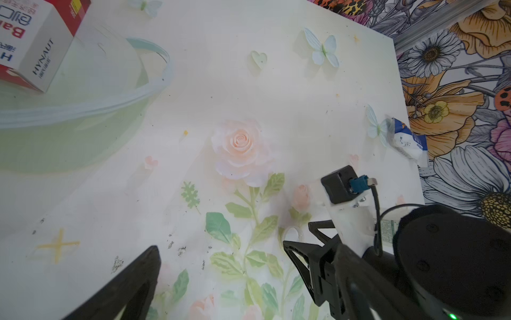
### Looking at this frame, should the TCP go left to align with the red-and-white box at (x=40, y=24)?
Yes.

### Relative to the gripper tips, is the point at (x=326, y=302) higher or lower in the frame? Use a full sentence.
In the frame, the point at (x=326, y=302) appears lower than the gripper tips.

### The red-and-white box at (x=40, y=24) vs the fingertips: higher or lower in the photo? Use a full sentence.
In the photo, the red-and-white box at (x=40, y=24) appears higher than the fingertips.

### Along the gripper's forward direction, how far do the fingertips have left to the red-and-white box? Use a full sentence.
The forward offset of the red-and-white box from the gripper's fingertips along the approach axis is 15.0 cm.

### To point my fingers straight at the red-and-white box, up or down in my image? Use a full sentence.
To be aimed dead at the red-and-white box, I should move in my camera view up.

